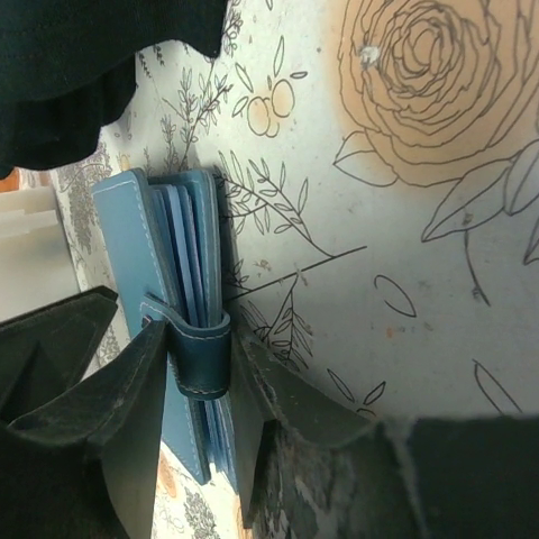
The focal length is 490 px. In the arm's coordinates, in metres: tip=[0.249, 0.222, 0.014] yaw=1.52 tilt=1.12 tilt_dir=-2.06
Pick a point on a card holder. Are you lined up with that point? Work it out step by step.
Card holder: at (158, 212)
Going straight down, the gripper lands at: (198, 334)
Error right in the picture ≈ -0.018 m
Error up in the picture ≈ 0.035 m
Picture right, in the arm's axes = (cos(yaw), sin(yaw)) = (cos(1.52), sin(1.52)) = (0.051, 0.999)
Picture up, in the arm's axes = (-sin(yaw), cos(yaw)) = (-0.999, 0.051)
Move = error right * picture right + error up * picture up = -0.018 * (0.051, 0.999) + 0.035 * (-0.999, 0.051) = (-0.036, -0.016) m
New position = tip + move = (0.249, 0.222) + (-0.036, -0.016) = (0.213, 0.206) m
Length of the move = sqrt((-0.036)^2 + (-0.016)^2) = 0.039 m
Lined up (within 0.02 m)? 0.039 >= 0.02, so no
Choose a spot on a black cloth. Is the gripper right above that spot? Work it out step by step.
Black cloth: at (9, 70)
Going straight down, the gripper lands at: (198, 334)
Error right in the picture ≈ -0.037 m
Error up in the picture ≈ 0.075 m
Picture right, in the arm's axes = (cos(yaw), sin(yaw)) = (cos(1.52), sin(1.52)) = (0.051, 0.999)
Picture up, in the arm's axes = (-sin(yaw), cos(yaw)) = (-0.999, 0.051)
Move = error right * picture right + error up * picture up = -0.037 * (0.051, 0.999) + 0.075 * (-0.999, 0.051) = (-0.077, -0.033) m
New position = tip + move = (0.249, 0.222) + (-0.077, -0.033) = (0.172, 0.189) m
Length of the move = sqrt((-0.077)^2 + (-0.033)^2) = 0.084 m
Lined up (within 0.02 m)? 0.084 >= 0.02, so no
